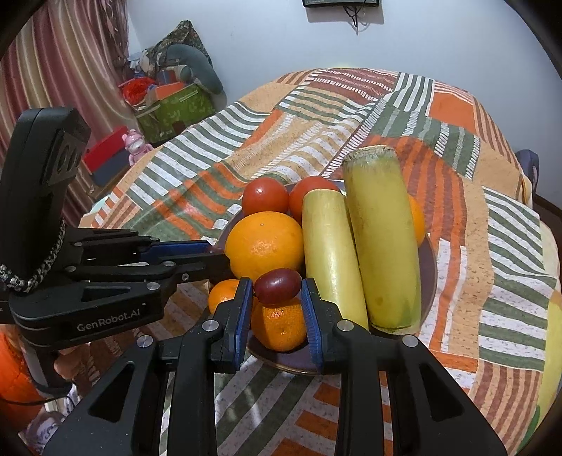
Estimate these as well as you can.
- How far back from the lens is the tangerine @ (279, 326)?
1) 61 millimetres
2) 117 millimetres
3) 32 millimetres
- 2)
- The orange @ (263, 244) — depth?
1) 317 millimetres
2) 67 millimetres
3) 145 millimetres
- 3)
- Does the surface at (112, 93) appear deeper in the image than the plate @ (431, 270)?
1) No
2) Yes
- 2)
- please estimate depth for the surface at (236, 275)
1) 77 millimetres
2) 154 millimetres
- 2)
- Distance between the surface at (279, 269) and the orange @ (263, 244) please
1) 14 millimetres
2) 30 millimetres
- 2)
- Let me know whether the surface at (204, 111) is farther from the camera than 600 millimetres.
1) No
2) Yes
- 2)
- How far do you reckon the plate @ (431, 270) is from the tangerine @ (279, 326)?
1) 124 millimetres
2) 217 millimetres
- 1)
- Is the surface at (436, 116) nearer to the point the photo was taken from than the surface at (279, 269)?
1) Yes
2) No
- 2)
